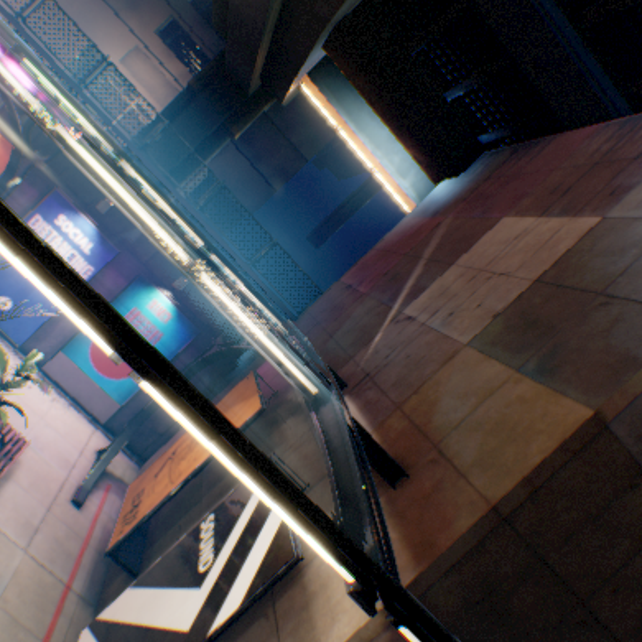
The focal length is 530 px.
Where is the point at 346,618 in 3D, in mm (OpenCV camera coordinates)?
(249, 3315, 6124)

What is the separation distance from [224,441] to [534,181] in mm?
10922

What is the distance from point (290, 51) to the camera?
1702 centimetres

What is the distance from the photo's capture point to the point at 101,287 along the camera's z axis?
15976mm

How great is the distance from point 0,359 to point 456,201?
1199cm

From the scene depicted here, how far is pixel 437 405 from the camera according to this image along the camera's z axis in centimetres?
805

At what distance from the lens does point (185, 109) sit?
79.0 ft

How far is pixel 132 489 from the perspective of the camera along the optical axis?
499 inches

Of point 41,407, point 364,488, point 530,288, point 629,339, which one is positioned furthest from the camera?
point 41,407

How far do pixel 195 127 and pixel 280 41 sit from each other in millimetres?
8336

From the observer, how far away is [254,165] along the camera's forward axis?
35.9m

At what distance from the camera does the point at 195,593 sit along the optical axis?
6978mm

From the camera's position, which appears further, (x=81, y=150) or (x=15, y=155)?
(x=15, y=155)

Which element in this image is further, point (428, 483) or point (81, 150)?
point (428, 483)

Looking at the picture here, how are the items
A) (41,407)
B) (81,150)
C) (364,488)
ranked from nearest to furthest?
(364,488) < (81,150) < (41,407)

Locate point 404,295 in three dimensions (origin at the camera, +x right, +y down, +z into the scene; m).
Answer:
(1.85, -0.62, 12.35)

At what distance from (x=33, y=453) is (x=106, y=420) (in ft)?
12.2

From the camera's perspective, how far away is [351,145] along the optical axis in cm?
2225

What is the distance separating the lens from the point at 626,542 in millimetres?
6356

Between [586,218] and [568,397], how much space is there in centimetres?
417

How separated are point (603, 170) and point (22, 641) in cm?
1336

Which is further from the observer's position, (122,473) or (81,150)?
(122,473)

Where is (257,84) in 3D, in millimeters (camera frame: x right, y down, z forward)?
(-2988, -10864, 23467)
